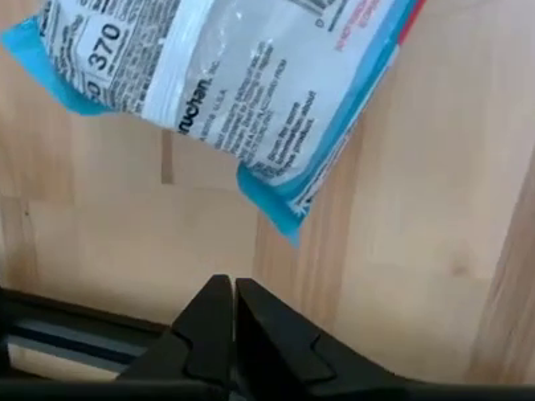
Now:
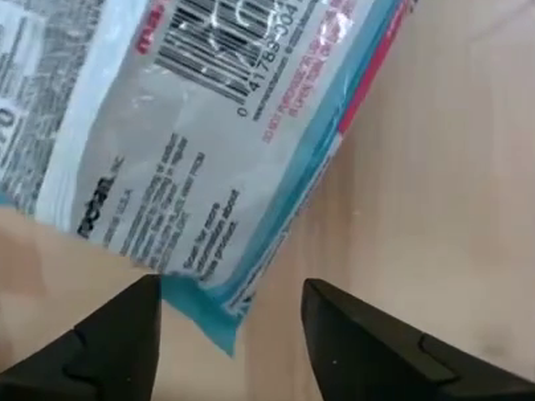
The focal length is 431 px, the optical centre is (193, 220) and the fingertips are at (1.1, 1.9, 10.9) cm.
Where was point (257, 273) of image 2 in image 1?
[322, 172]
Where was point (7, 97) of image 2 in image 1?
[113, 13]
